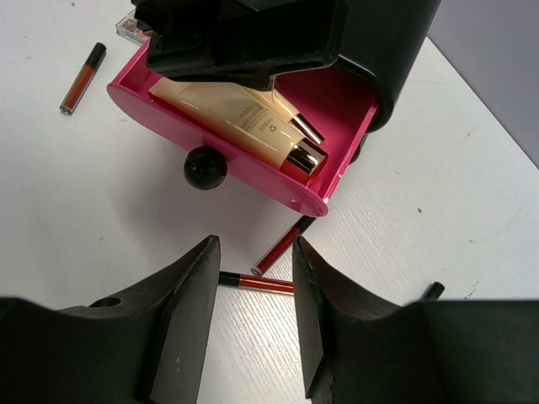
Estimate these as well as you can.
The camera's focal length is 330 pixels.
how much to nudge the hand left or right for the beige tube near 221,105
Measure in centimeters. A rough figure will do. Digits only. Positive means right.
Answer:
-3
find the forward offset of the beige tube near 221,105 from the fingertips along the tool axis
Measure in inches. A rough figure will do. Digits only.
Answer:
5
